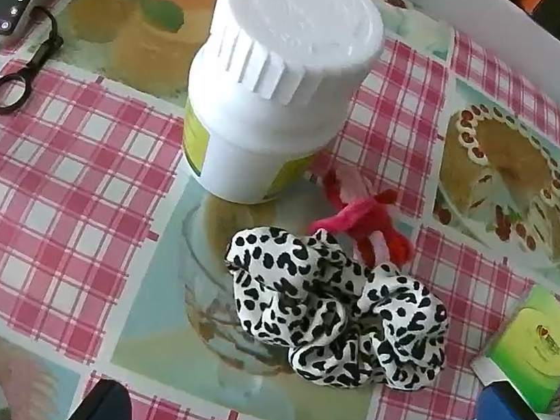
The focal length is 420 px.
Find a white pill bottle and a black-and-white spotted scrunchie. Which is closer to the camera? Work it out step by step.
White pill bottle: pixel (283, 76), depth ≈ 10.1 cm
Black-and-white spotted scrunchie: pixel (338, 318), depth ≈ 16.0 cm
Compare the depths: 10.1 < 16.0
Closer: white pill bottle
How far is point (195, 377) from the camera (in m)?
0.165
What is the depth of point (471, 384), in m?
0.201
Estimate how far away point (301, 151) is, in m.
0.141
